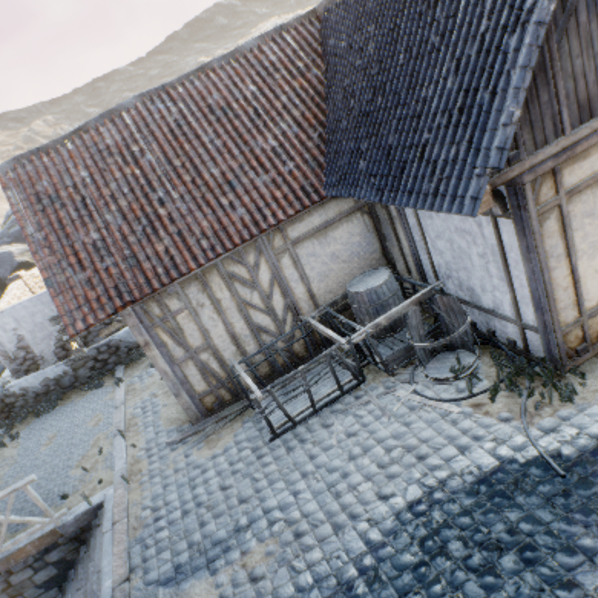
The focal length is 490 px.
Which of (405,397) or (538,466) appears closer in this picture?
(538,466)

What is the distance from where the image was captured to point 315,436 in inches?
319

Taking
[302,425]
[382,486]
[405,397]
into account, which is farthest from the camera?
[302,425]

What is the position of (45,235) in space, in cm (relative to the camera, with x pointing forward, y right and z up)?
(947, -493, 120)

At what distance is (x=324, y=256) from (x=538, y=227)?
4420 millimetres

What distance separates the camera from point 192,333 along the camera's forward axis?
30.8ft

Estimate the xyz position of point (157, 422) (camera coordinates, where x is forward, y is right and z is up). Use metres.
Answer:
(10.81, -3.23, -2.83)

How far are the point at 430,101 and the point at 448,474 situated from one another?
490 centimetres

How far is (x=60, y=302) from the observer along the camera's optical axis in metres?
8.79

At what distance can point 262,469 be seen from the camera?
7.87m

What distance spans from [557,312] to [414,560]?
148 inches

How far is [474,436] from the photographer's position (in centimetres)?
672

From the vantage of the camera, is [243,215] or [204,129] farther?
[204,129]

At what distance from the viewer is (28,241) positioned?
937 centimetres

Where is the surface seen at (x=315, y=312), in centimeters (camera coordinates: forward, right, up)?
(982, 31, -30)

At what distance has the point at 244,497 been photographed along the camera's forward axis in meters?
7.46

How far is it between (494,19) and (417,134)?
1.48 m

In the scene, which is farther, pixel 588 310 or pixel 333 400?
pixel 333 400

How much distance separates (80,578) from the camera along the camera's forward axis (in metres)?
8.35

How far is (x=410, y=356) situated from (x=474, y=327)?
1.21 m

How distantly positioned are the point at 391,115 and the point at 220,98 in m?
4.53

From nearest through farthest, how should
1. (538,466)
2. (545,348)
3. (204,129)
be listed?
(538,466) < (545,348) < (204,129)

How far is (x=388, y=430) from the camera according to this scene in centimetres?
752
